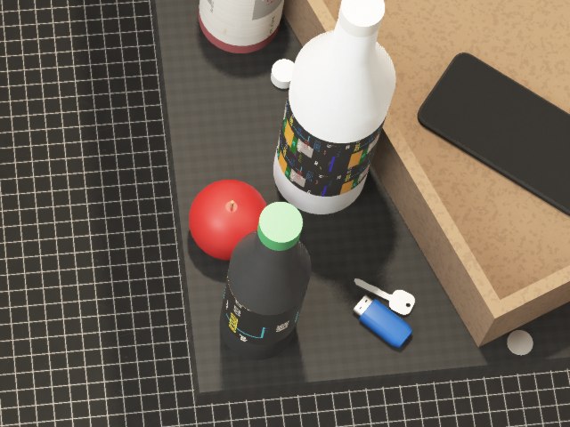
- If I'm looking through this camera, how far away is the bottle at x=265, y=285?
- About 149 cm
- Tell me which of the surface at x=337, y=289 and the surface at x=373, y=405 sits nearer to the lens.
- The surface at x=337, y=289
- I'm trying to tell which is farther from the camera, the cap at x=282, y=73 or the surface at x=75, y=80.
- The surface at x=75, y=80
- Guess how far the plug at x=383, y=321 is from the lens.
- About 165 cm
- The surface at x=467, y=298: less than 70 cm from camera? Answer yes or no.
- No
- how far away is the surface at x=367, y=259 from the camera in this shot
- About 168 cm
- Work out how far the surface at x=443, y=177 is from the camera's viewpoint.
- About 171 cm
